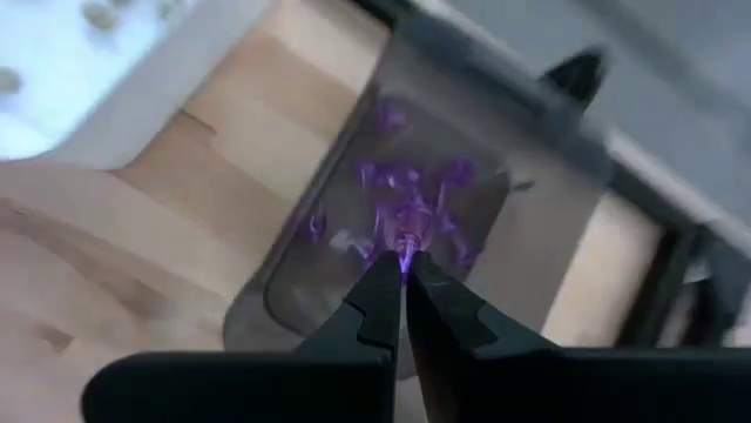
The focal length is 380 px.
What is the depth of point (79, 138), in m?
0.162
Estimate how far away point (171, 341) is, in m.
0.228
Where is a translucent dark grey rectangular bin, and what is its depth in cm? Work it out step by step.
Pixel: (462, 175)
Edges: (317, 173), (547, 310)
Apparent size = √((547 - 317)² + (310 - 173)²) = 268 px
True size ≈ 19.3 cm
Distance from the camera = focal length × true size / apparent size = 380 × 19.3 / 268 = 27.4 cm
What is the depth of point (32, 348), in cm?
21.3
